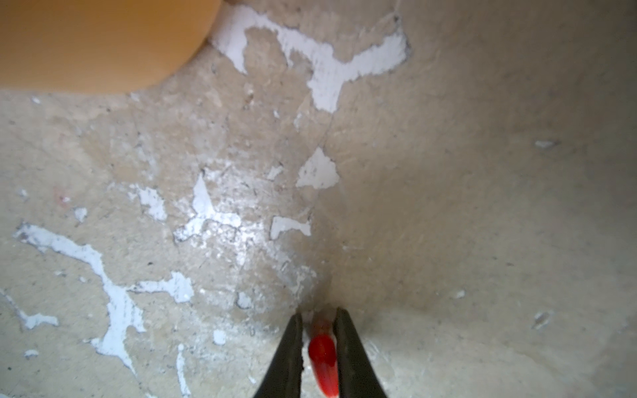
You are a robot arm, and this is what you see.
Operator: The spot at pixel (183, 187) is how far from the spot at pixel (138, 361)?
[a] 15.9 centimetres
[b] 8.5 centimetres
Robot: [b] 8.5 centimetres
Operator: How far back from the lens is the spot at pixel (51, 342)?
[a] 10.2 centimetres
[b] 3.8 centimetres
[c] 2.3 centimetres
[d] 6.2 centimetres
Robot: [a] 10.2 centimetres
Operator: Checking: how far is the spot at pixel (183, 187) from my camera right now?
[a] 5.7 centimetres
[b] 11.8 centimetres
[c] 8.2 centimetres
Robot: [c] 8.2 centimetres
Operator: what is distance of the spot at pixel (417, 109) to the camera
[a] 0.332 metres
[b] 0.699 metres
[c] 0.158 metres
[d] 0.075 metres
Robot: [d] 0.075 metres
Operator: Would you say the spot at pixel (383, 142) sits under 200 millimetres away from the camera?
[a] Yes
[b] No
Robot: [a] Yes
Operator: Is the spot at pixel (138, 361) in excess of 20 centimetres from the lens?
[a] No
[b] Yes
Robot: [a] No
